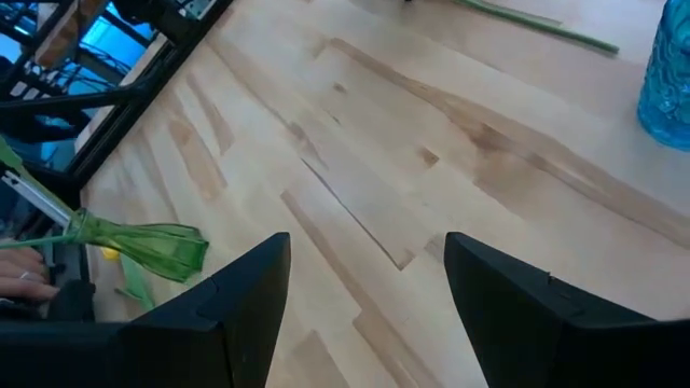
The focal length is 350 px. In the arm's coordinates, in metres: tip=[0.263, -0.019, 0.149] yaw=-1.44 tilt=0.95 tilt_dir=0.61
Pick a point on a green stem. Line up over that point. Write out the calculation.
Green stem: pixel (511, 16)
Going straight down, the gripper lands at: (490, 307)
Error right in the picture ≈ 0.059 m
Error up in the picture ≈ 0.236 m
Picture right, in the arm's axes = (cos(yaw), sin(yaw)) = (cos(-1.44), sin(-1.44)) = (0.130, -0.991)
Picture up, in the arm's axes = (-sin(yaw), cos(yaw)) = (0.991, 0.130)
Move = error right × picture right + error up × picture up = 0.059 × (0.130, -0.991) + 0.236 × (0.991, 0.130) = (0.242, -0.028) m
New position = tip + move = (0.263, -0.019) + (0.242, -0.028) = (0.505, -0.047) m
Distance to move = √(0.242² + (-0.028)²) = 0.244 m
Lined up before moving (within 0.02 m)? 0.244 ≥ 0.02, so no
